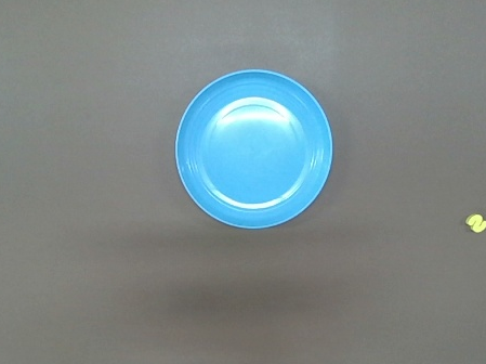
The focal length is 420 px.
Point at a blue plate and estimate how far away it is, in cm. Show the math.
Pixel: (253, 143)
Opposite edges: (253, 70), (253, 228)
Size in the image = 228 − 70 = 158 px
Actual size ≈ 19.6 cm
Depth = focal length × actual size / size in the image = 420 × 19.6 / 158 = 52.1 cm
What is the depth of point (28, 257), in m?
0.595
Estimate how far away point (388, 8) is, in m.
0.506
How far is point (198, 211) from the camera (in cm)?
57.1
